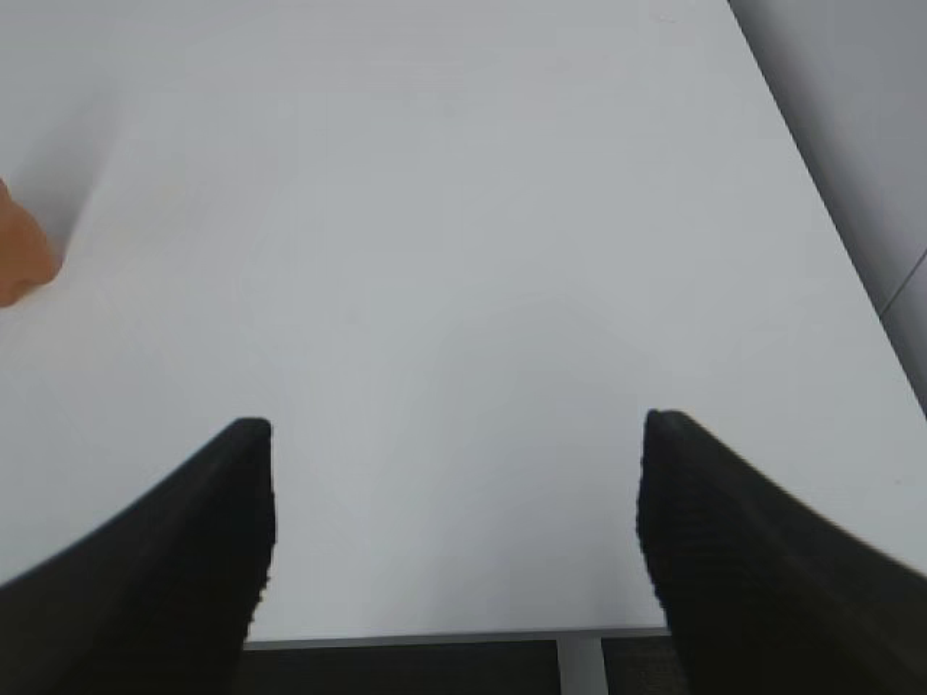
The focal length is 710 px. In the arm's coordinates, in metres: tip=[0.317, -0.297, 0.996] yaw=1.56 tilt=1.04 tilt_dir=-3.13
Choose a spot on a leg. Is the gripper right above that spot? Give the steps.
Leg: at (580, 659)
Where the gripper would land: (466, 692)
Offset right in the image ~ 0.059 m
Offset up in the image ~ 0.021 m
Image right, in the arm's axes = (cos(yaw), sin(yaw)) = (cos(1.56), sin(1.56)) = (0.011, 1.000)
Image up, in the arm's axes = (-sin(yaw), cos(yaw)) = (-1.000, 0.011)
Move = offset right * image right + offset up * image up = 0.059 * (0.011, 1.000) + 0.021 * (-1.000, 0.011) = (-0.020, 0.059) m
New position = tip + move = (0.317, -0.297) + (-0.020, 0.059) = (0.297, -0.238) m
Distance to move = sqrt((-0.020)**2 + 0.059**2) = 0.062 m
Lined up (within 0.02 m)? 0.062 >= 0.02, so no
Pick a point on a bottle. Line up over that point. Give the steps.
Bottle: at (22, 254)
Where the gripper would land: (466, 692)
Offset right in the image ~ -0.258 m
Offset up in the image ~ 0.231 m
Image right, in the arm's axes = (cos(yaw), sin(yaw)) = (cos(1.56), sin(1.56)) = (0.011, 1.000)
Image up, in the arm's axes = (-sin(yaw), cos(yaw)) = (-1.000, 0.011)
Move = offset right * image right + offset up * image up = -0.258 * (0.011, 1.000) + 0.231 * (-1.000, 0.011) = (-0.234, -0.255) m
New position = tip + move = (0.317, -0.297) + (-0.234, -0.255) = (0.083, -0.552) m
Distance to move = sqrt((-0.234)**2 + (-0.255)**2) = 0.346 m
Lined up before moving (within 0.02 m)? 0.346 >= 0.02, so no
